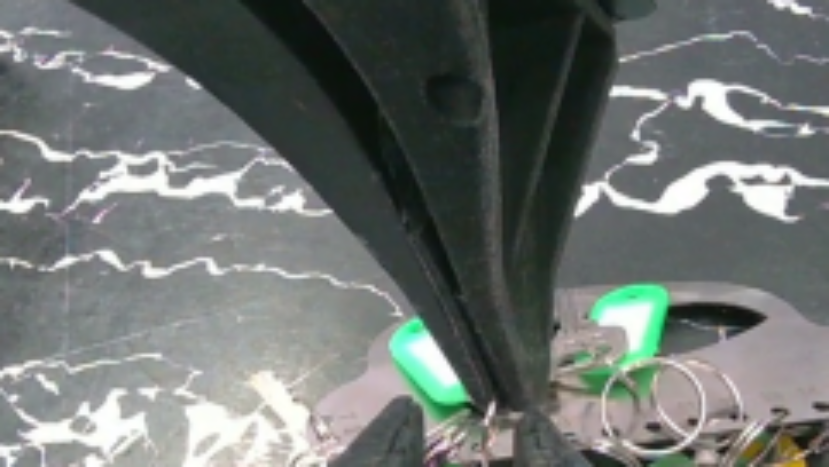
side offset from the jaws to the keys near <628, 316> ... 4.3 centimetres to the right
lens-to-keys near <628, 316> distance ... 21.0 centimetres
